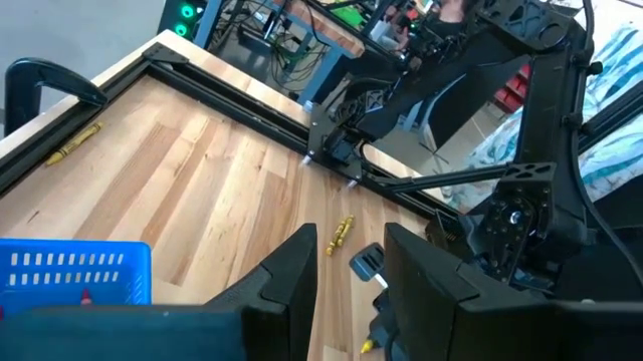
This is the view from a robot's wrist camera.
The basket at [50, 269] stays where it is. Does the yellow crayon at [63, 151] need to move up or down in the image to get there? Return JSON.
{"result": "down"}

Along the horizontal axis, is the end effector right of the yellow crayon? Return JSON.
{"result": true}

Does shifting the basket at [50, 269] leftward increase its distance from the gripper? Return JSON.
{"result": true}

